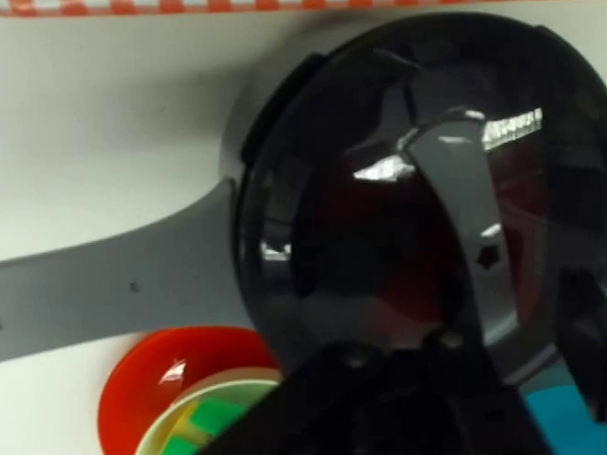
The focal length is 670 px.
The grey grip at [474, 217] lies at roughly 15.7 cm from the camera.
The lid at [350, 242] lies at roughly 16.0 cm from the camera.
Point [435, 223] lies at roughly 15.8 cm from the camera.
